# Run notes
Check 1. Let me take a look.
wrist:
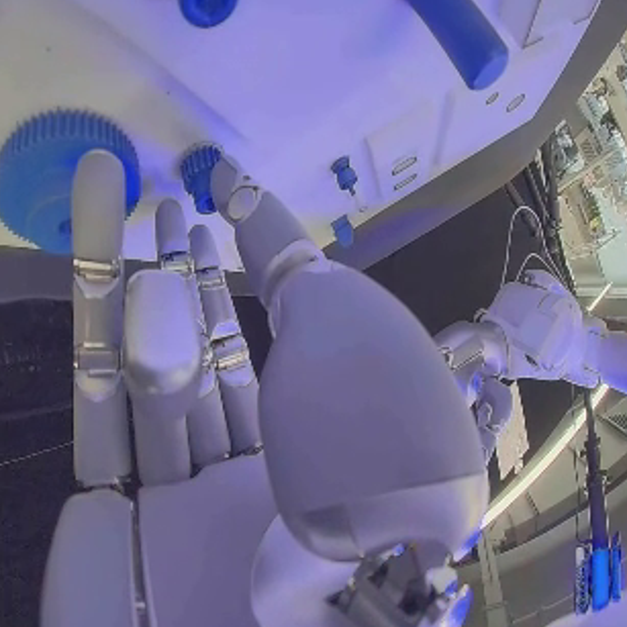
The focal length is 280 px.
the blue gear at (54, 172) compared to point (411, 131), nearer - The blue gear at (54, 172).
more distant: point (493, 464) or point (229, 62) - Point (493, 464).
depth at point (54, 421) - 44.0 cm.
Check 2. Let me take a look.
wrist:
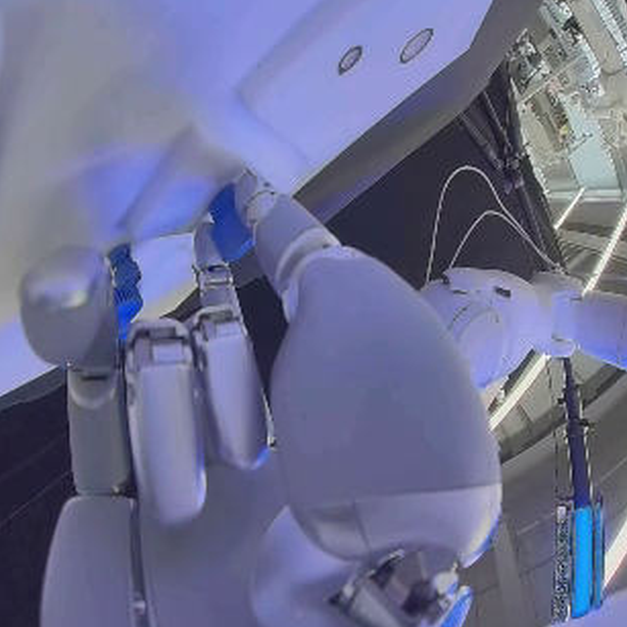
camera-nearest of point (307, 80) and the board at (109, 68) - The board at (109, 68).
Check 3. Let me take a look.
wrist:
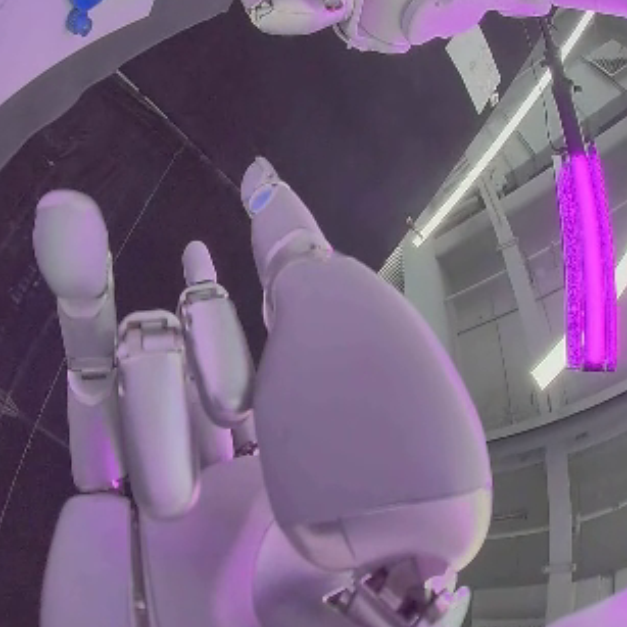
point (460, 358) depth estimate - 280.1 cm.
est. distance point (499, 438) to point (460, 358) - 129.2 cm.
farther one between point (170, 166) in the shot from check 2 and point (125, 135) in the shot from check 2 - Point (170, 166) in the shot from check 2.
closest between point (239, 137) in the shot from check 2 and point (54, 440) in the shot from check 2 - Point (239, 137) in the shot from check 2.
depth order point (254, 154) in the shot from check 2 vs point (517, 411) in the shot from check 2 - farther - Point (517, 411) in the shot from check 2.
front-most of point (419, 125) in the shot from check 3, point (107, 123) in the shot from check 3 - Point (107, 123) in the shot from check 3.
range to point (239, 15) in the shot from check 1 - 5.8 cm.
